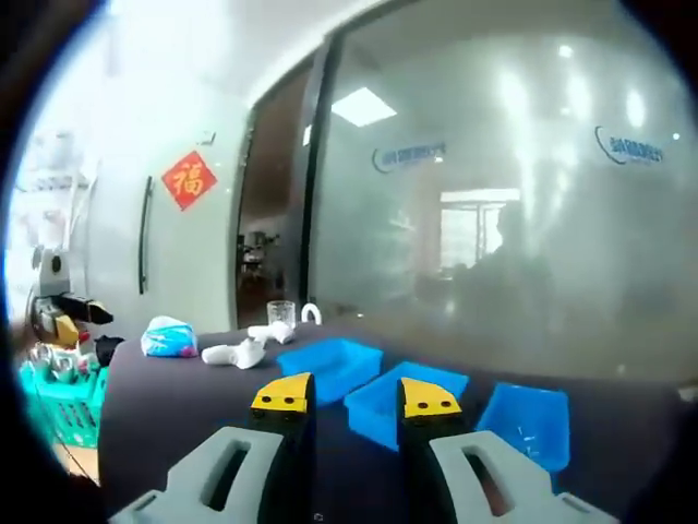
distance the surface at column 357, row 381 and the surface at column 493, row 205
Reply in plain English. A string stretched from the surface at column 357, row 381 to the surface at column 493, row 205 would measure 455 millimeters.
distance the surface at column 442, row 275 and the surface at column 350, row 431
Reply in plain English. A string stretched from the surface at column 442, row 275 to the surface at column 350, row 431 would measure 407 millimeters.
distance the surface at column 317, row 269 and the surface at column 313, row 225
Reply in plain English. A string stretched from the surface at column 317, row 269 to the surface at column 313, row 225 would measure 170 millimeters.
I want to know how far the surface at column 442, row 275 is from the camera. Reply in plain English. The surface at column 442, row 275 sits 538 millimeters from the camera.
Along the viewing direction, how far away is the surface at column 493, row 205? Reply in plain English. The camera's distance to the surface at column 493, row 205 comes out to 440 millimeters.
Tell me if the surface at column 357, row 381 is beyond 500 millimeters from the camera. no
what depth is the surface at column 350, row 431 at
Reply in plain English. Measured from the camera, the surface at column 350, row 431 is 253 millimeters away.
